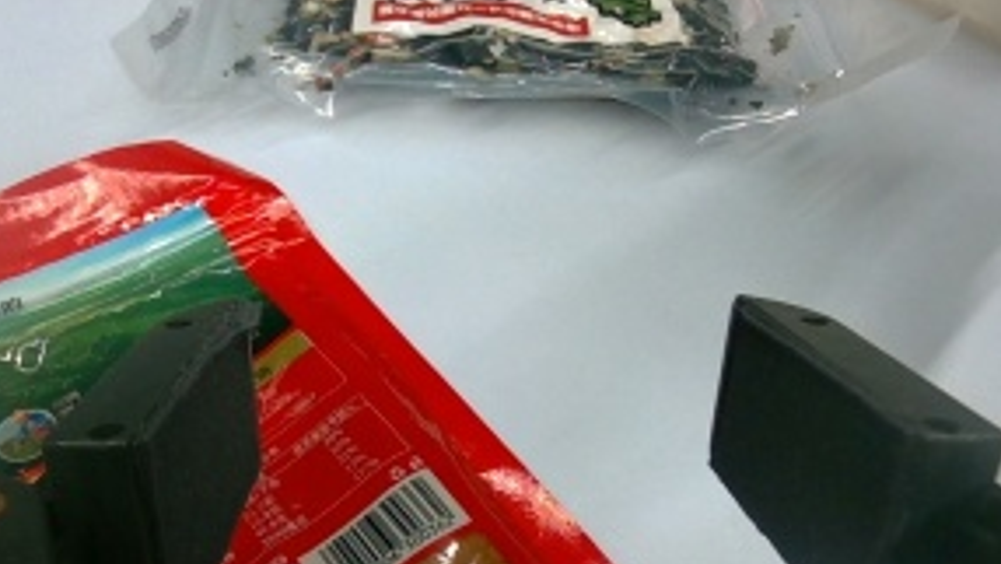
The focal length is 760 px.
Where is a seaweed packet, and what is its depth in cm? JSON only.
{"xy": [715, 43], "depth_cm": 26.9}
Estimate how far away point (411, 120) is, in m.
0.258
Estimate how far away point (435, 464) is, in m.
0.156
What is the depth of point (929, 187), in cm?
25.6
